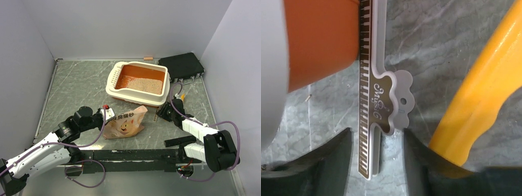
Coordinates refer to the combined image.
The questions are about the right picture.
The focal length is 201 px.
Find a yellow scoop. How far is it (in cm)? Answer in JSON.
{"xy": [487, 98], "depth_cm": 9.5}
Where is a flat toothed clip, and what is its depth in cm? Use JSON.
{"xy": [379, 96], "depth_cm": 14.2}
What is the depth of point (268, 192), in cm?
4.8
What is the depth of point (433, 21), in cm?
12.7
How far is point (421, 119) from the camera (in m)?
0.15
